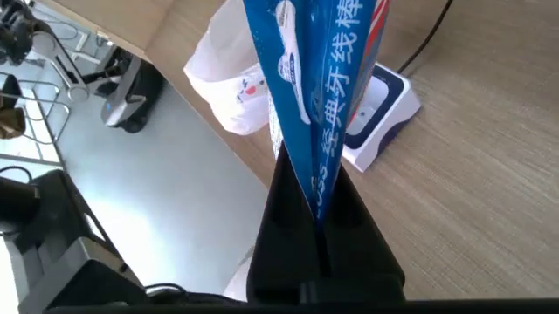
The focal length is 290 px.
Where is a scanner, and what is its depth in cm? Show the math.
Pixel: (376, 118)
Opposite edges: (357, 168), (402, 77)
Size in pixels = √((402 - 357)² + (168 - 77)²) = 102 px
Physical size ≈ 10.8 cm
Depth = focal length × physical size / size in pixels = 290 × 10.8 / 102 = 30.7 cm
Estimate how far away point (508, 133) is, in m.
0.277
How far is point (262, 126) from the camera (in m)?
0.446
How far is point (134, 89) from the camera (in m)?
1.765
